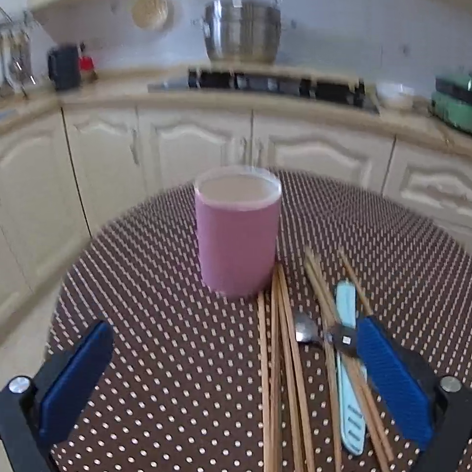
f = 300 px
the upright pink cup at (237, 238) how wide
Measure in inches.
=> Close to 3.1in.
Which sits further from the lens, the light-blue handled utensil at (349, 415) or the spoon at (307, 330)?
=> That would be the spoon.
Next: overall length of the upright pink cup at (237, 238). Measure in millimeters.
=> Somewhere around 139mm.
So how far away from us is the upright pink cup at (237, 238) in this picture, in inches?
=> Approximately 10.6in.
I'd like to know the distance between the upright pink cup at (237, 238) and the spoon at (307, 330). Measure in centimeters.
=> I get 10.9cm.
